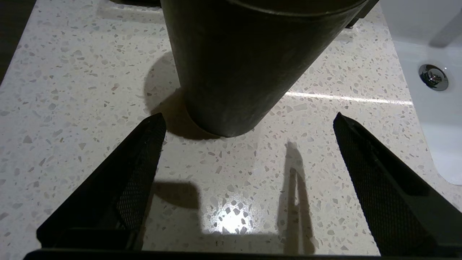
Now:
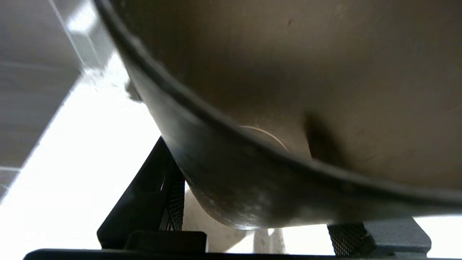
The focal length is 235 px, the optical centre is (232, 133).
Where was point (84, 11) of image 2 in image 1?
out of view
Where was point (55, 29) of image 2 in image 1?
out of view
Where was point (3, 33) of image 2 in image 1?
out of view
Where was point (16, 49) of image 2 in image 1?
out of view
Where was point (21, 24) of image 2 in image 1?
out of view
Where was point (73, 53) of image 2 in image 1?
out of view
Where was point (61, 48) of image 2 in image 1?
out of view
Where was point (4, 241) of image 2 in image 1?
out of view
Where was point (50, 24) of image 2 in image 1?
out of view
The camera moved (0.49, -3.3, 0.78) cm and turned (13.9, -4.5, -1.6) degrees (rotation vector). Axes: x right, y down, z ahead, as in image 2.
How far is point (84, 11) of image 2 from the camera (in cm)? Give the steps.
Match in image 1: out of view, so can't triangulate
Estimated depth ≈ 20.3 cm
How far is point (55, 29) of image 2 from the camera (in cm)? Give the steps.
Match in image 1: out of view, so can't triangulate
Estimated depth ≈ 18.9 cm
